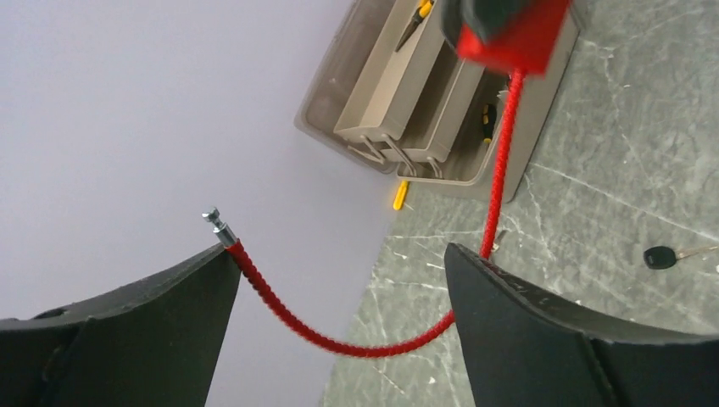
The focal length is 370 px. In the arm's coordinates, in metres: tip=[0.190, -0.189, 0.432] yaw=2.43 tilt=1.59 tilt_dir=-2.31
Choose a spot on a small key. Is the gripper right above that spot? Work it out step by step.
Small key: pixel (662, 258)
Where the gripper would land: below the picture
Offset right in the picture ~ 0.051 m
Offset up in the picture ~ 0.146 m
Picture right, in the arm's axes = (cos(yaw), sin(yaw)) = (cos(2.43), sin(2.43)) = (-0.757, 0.653)
Picture up, in the arm's axes = (-sin(yaw), cos(yaw)) = (-0.653, -0.757)
Move = offset right * picture right + offset up * picture up = 0.051 * (-0.757, 0.653) + 0.146 * (-0.653, -0.757) = (-0.134, -0.077) m
Target = tip + move = (0.190, -0.189) + (-0.134, -0.077) = (0.056, -0.266) m
Length of the move = sqrt((-0.134)**2 + (-0.077)**2) = 0.155 m
Lined up (within 0.02 m)? 0.155 >= 0.02, so no
